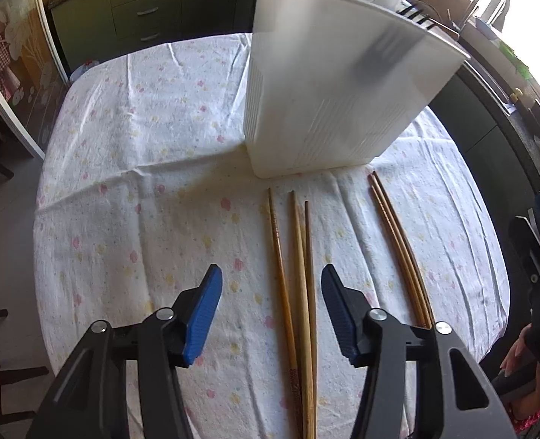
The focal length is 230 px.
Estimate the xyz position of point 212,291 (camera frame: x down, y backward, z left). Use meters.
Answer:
(0.033, -0.102, 0.027)

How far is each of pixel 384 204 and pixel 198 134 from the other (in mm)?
198

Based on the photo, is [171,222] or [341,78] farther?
[171,222]

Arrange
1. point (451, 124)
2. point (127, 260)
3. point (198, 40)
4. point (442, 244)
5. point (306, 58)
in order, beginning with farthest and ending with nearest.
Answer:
point (451, 124)
point (198, 40)
point (442, 244)
point (127, 260)
point (306, 58)

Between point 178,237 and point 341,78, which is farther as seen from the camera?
point 178,237

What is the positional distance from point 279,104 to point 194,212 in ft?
0.359

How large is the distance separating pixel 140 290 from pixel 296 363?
131 millimetres

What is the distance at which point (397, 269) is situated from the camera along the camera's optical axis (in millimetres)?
195

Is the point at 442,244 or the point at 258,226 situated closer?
the point at 258,226

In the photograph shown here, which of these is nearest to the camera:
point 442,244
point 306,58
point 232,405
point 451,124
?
point 306,58

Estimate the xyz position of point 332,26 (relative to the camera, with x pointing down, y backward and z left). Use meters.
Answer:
(-0.082, -0.071, -0.026)

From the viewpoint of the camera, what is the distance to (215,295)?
0.348 feet

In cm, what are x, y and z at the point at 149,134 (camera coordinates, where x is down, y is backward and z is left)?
(-8.5, -20.2, 12.2)

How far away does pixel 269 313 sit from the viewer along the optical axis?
16.5cm

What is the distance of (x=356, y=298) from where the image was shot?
86mm

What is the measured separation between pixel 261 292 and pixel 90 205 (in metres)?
0.172

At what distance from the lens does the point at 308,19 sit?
6.7cm

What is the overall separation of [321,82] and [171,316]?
0.129m

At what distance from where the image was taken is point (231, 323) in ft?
0.516

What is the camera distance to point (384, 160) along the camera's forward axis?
0.768ft

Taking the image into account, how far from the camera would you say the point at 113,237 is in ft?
0.531

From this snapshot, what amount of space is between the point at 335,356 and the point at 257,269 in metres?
0.097

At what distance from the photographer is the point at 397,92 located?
120 millimetres
